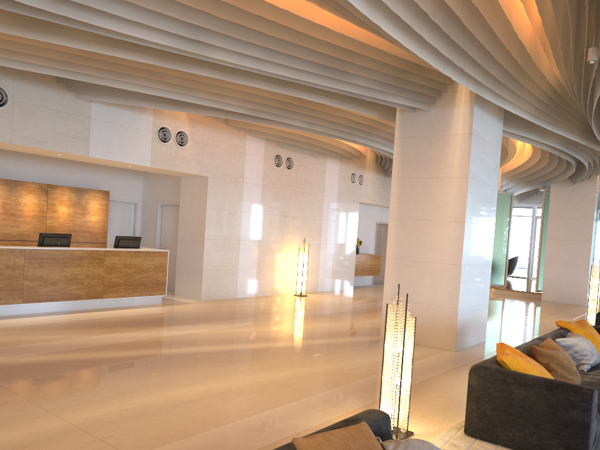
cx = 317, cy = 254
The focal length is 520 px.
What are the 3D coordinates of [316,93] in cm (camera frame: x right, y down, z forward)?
(-3, -235, 756)

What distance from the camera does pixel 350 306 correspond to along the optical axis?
11.5m

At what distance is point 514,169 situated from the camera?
53.6 feet

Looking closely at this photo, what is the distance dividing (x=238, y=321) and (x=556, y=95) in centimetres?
617

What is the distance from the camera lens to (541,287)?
16477mm

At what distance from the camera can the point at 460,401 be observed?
5142 millimetres

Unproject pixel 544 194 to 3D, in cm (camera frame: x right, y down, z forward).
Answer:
(702, -186, 1609)

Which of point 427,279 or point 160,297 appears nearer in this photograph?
point 427,279

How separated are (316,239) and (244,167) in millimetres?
3193

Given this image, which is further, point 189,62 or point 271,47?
point 189,62

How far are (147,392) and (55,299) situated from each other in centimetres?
463

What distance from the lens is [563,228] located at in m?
15.5

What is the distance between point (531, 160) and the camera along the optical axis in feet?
47.2

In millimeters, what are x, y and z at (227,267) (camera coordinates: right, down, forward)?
(-1997, 274, 11409)

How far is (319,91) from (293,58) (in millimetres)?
1262

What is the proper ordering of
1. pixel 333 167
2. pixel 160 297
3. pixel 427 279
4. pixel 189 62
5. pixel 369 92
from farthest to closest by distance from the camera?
pixel 333 167 > pixel 160 297 > pixel 427 279 > pixel 369 92 > pixel 189 62

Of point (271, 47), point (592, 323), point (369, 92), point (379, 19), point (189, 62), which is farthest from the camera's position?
point (592, 323)

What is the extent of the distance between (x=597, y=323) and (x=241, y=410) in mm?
6745

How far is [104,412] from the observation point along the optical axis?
4.22 meters

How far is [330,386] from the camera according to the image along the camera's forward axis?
5.36 metres

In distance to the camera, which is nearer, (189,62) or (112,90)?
(189,62)

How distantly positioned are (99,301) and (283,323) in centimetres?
329

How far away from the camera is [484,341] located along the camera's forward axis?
27.7 feet
